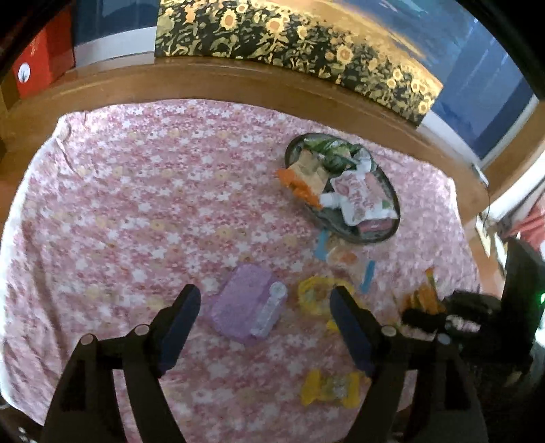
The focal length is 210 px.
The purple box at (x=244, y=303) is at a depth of 15.4 centimetres.
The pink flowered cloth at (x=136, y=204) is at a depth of 17.4 centimetres.
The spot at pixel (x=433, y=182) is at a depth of 32.8 centimetres.
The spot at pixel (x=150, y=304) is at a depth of 13.8 centimetres.
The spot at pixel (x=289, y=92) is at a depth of 23.6 centimetres.
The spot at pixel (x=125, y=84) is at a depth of 18.7 centimetres.
